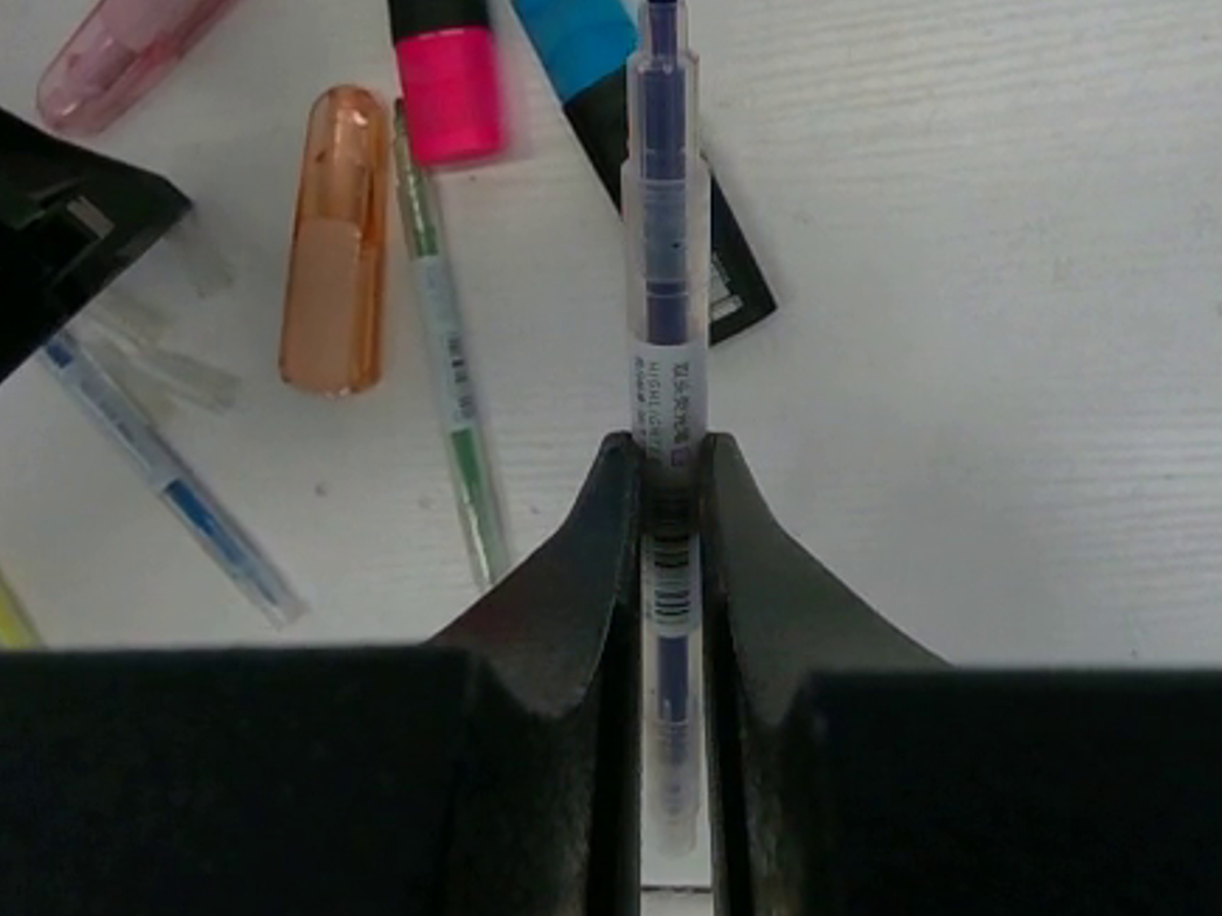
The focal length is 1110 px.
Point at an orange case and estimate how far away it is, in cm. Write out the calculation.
Position in the image: (332, 234)
Opposite edges: (327, 395), (349, 84)
Size in the image = sqrt((349 - 327)**2 + (395 - 84)**2) = 312 px
Actual size ~ 8.5 cm
Depth = focal length * actual size / size in the image = 1110 * 8.5 / 312 = 30.2 cm
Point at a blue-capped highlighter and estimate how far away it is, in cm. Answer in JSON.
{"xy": [577, 18], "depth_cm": 28.3}
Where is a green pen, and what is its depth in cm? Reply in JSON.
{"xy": [453, 375], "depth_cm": 30.8}
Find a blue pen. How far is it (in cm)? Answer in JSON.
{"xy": [164, 459], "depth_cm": 32.6}
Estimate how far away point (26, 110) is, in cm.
33.4
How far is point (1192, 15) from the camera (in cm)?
26.7
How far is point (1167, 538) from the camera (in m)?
0.273
